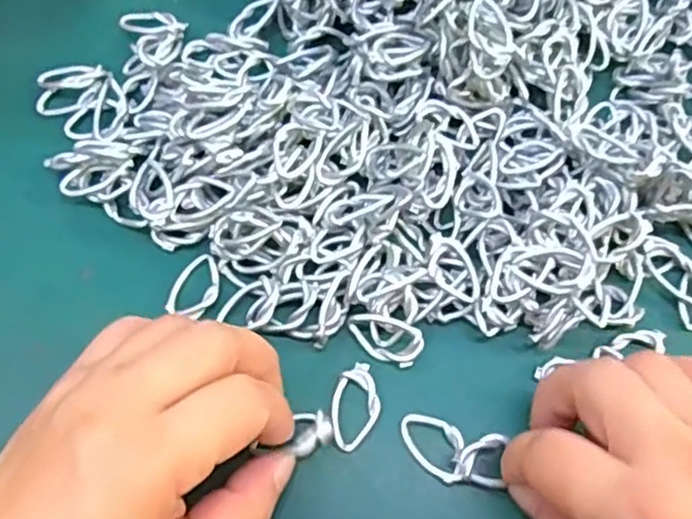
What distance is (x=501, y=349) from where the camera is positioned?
27.4 cm

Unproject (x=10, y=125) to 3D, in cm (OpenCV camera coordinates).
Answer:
(-15.9, -6.4, 32.1)

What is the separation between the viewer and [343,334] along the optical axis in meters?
0.28

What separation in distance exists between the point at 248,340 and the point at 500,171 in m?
0.14

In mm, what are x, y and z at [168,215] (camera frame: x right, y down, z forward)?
(-75, -19, 284)

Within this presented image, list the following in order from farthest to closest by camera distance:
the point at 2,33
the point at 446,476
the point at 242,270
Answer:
the point at 2,33
the point at 242,270
the point at 446,476

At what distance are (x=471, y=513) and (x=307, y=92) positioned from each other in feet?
0.62

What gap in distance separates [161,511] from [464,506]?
114 mm

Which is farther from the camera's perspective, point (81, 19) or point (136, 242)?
point (81, 19)

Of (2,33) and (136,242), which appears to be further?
(2,33)

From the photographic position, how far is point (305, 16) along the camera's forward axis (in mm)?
329

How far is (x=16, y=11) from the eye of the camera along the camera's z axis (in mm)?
345

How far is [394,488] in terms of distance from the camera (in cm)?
25.4

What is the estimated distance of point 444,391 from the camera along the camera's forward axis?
26.4 centimetres

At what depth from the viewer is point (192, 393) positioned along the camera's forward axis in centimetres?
21.0

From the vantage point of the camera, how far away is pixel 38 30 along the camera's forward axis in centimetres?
34.0

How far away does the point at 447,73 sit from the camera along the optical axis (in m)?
0.30

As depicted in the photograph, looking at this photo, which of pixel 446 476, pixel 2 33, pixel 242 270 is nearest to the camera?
pixel 446 476

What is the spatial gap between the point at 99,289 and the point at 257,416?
114 millimetres

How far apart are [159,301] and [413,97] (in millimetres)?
145

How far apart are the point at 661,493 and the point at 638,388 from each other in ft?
0.11

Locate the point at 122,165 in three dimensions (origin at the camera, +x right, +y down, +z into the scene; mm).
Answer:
(-99, -42, 299)
